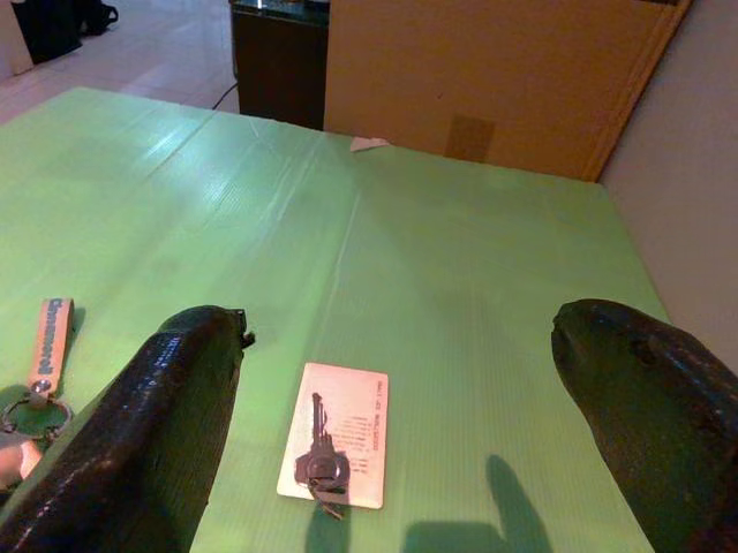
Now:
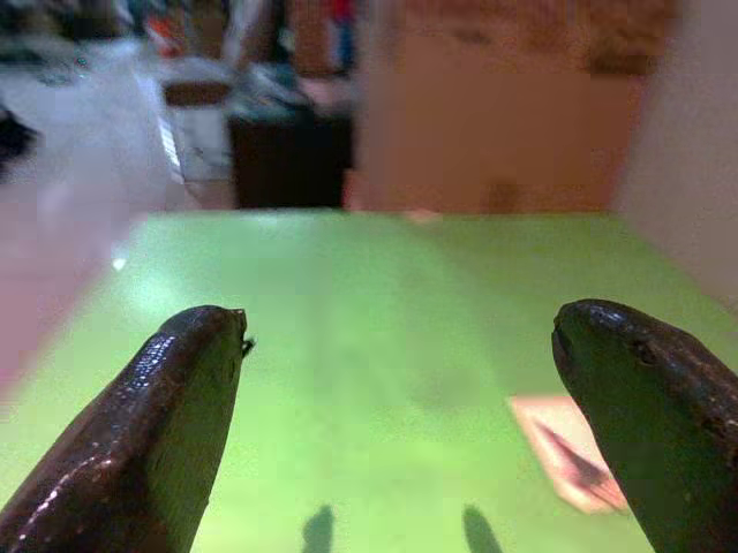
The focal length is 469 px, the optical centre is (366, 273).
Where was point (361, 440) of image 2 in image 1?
[96, 360]
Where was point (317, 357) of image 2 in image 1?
[126, 264]
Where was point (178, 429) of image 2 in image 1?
on the gripper
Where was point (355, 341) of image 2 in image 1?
[182, 257]
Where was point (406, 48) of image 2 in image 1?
out of view
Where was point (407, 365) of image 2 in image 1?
[217, 295]
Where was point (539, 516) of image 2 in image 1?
[226, 497]
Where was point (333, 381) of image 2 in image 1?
[122, 293]
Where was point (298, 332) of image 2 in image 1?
[129, 234]
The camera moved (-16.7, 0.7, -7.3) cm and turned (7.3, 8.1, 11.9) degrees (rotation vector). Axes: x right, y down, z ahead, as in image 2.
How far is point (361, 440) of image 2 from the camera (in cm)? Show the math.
In image 1: (96, 360)
Lens distortion: small
Corrected for the turn = (96, 360) rotated by (-7.3, -8.1, -11.9) degrees = (20, 506)
Shift in x = 20 - 361 = -341 px
Pixels from centre = 20 - 366 = -346 px
Depth = (focal length · move right - pixels from centre · move ahead) / shift = (469 · (-16.7) - (-346) · (-7.3)) / (-341) = (-7832.3 - 2525.8) / (-341) = -10358.1 / (-341) = 30.4 cm
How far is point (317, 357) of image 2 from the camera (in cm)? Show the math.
In image 1: (126, 264)
Lens distortion: small
Corrected for the turn = (126, 264) rotated by (-7.3, -8.1, -11.9) degrees = (42, 388)
Shift in x = 42 - 317 = -275 px
Pixels from centre = 42 - 366 = -324 px
Depth = (focal length · move right - pixels from centre · move ahead) / shift = (469 · (-16.7) - (-324) · (-7.3)) / (-275) = (-7832.3 - 2365.2) / (-275) = -10197.5 / (-275) = 37.1 cm
